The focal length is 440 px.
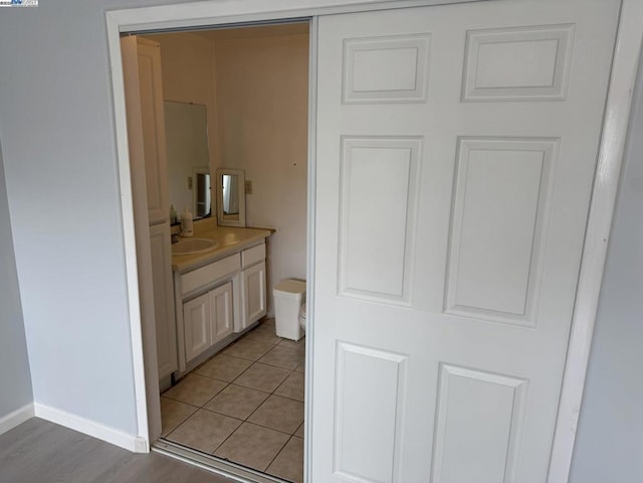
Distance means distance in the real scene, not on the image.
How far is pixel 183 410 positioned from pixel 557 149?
233cm

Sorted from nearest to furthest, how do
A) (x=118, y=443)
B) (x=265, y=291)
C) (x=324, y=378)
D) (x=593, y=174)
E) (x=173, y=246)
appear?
(x=593, y=174)
(x=324, y=378)
(x=118, y=443)
(x=173, y=246)
(x=265, y=291)

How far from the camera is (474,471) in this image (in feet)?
5.14

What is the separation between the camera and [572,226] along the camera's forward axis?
51.7 inches

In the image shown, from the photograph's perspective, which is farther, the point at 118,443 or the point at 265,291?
the point at 265,291

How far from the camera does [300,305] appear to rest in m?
3.42

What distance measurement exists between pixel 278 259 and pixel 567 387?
2667 millimetres

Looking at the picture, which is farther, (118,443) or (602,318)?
(118,443)

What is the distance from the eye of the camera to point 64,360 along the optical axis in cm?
233

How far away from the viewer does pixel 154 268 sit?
2.47m

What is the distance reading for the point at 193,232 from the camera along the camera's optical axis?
3.44 m

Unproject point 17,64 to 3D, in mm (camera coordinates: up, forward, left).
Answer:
(830, 2061, 1431)

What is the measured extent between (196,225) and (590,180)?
2.88 metres

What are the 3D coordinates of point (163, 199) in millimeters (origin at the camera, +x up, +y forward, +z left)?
(240, 2518, 910)

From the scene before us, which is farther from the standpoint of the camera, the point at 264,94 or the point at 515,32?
the point at 264,94

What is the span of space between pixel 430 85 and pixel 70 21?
1583 millimetres

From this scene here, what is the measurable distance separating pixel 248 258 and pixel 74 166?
60.4 inches

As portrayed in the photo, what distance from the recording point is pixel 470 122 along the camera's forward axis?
137 cm

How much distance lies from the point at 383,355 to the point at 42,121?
6.21ft

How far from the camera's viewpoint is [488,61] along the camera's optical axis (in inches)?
51.8

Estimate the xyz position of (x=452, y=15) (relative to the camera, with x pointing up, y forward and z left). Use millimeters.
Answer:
(684, 1327, -398)

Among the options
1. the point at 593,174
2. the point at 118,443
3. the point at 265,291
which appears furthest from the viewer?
the point at 265,291

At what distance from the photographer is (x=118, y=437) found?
2.26 meters
